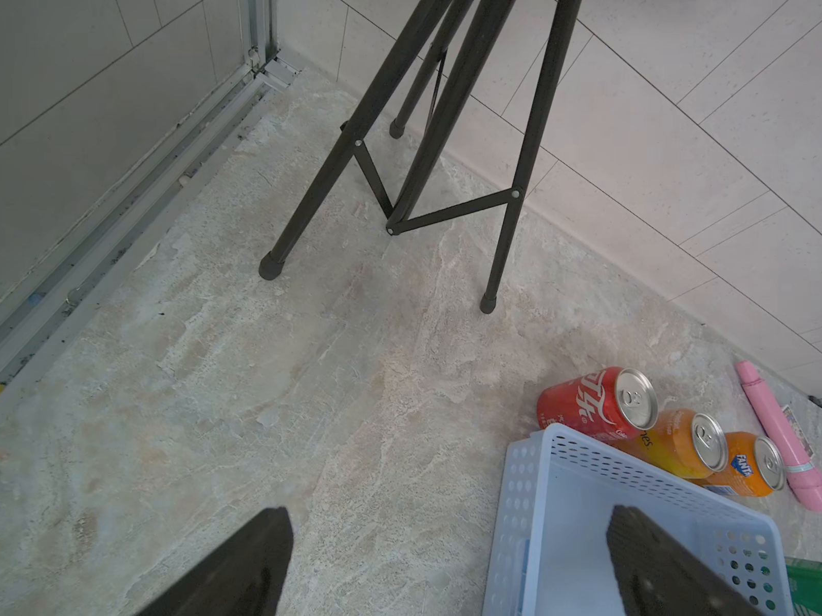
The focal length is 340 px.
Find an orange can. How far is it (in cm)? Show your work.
Location: (683, 445)
Opposite edges: (663, 469), (690, 409)
Apparent size = √((690 - 663)² + (469 - 409)²) = 66 px
True size ≈ 6.2 cm
Distance from the camera = focal length · true size / apparent size = 340 · 6.2 / 66 = 31.9 cm
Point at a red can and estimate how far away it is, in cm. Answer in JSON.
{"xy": [604, 403], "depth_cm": 31.1}
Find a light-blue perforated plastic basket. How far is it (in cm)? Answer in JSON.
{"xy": [566, 476], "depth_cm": 38.6}
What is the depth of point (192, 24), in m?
0.344
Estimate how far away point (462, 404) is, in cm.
36.3
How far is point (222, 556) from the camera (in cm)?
7.2
